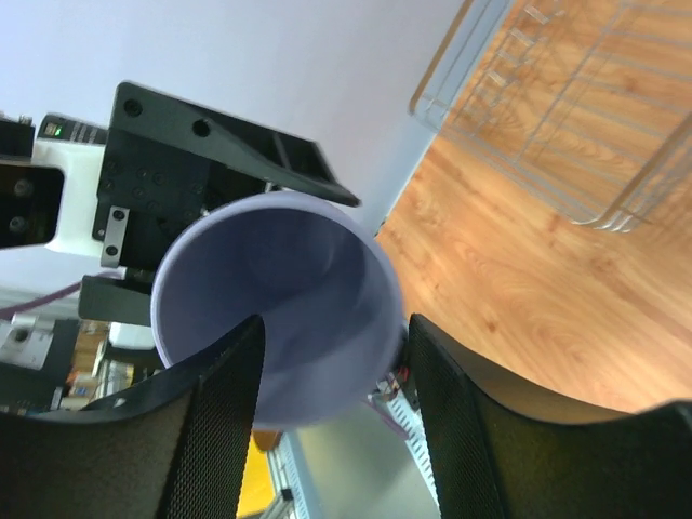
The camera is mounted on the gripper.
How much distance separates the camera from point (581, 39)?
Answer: Estimated at 573 millimetres.
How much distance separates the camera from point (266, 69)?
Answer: Estimated at 692 millimetres.
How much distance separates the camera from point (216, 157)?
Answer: Estimated at 192 millimetres.
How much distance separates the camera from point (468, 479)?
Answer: Estimated at 69 millimetres.
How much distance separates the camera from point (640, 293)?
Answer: Estimated at 448 millimetres.
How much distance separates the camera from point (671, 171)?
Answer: Estimated at 447 millimetres.
